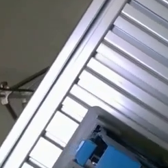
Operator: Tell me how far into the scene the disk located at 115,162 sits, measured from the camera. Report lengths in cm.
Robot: I'd estimate 18.1 centimetres.
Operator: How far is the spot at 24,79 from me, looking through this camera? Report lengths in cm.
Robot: Maybe 115.5 centimetres.
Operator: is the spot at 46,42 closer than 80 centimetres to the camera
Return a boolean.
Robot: False
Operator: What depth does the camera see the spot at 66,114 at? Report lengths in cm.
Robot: 34.9 centimetres.
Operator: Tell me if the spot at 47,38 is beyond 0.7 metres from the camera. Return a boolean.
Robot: True
